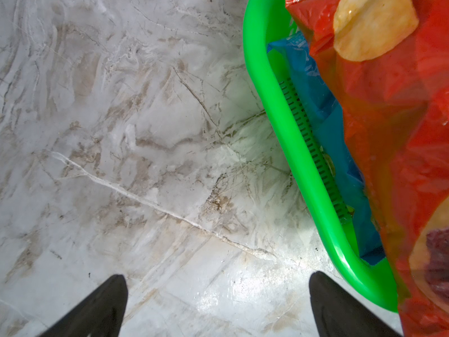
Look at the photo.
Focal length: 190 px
Work out how far the gripper fingertips are from the green basket at (268, 22). -> about 6.9in
